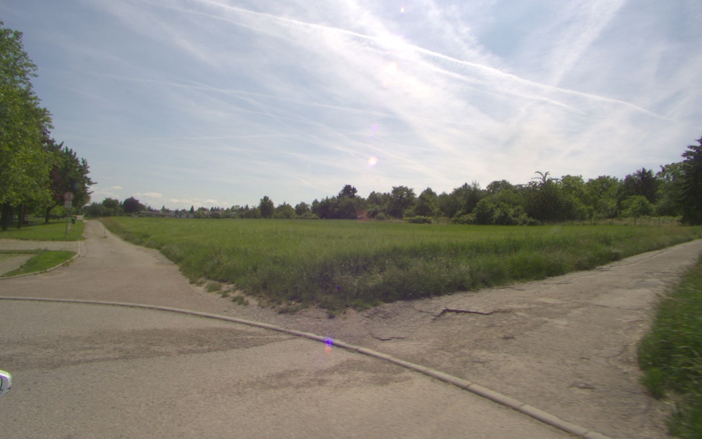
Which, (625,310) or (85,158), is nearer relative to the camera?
(625,310)

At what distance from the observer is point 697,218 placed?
4685 cm

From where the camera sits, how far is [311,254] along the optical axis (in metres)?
8.53

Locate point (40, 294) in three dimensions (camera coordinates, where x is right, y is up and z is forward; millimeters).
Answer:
(-6760, -1572, 8167)

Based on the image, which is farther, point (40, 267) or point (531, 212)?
point (531, 212)

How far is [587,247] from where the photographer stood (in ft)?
41.3

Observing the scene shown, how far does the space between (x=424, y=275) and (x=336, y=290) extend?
1745 mm

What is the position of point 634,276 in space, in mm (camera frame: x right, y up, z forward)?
(7034, -1373, 9452)

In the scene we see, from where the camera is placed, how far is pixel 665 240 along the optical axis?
20.5 m

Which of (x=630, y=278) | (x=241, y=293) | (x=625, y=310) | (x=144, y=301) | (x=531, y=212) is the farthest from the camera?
(x=531, y=212)

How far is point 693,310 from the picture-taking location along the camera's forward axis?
11.7 feet

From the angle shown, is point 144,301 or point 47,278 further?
point 47,278

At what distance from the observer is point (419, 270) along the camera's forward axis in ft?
24.6

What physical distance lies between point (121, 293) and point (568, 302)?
29.6 feet

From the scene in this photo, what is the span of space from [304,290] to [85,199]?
68.0 meters

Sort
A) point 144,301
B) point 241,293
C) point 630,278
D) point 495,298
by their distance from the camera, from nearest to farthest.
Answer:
point 495,298 → point 144,301 → point 241,293 → point 630,278

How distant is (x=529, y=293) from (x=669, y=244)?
18103 mm

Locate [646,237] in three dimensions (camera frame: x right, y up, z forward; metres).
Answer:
(15.14, -0.91, 19.56)

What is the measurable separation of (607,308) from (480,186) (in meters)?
77.3

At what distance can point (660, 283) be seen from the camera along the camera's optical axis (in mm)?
8712

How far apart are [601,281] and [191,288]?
9.67 m

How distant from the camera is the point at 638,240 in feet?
57.1

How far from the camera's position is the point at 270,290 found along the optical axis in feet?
25.8
